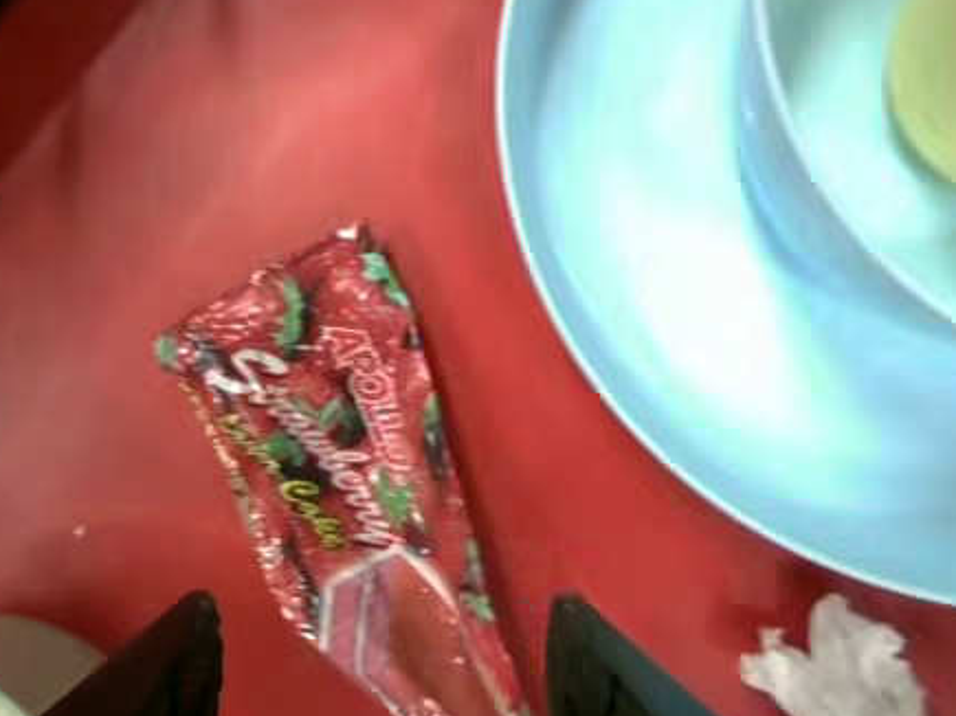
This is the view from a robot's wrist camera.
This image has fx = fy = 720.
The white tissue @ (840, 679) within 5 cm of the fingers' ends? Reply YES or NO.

NO.

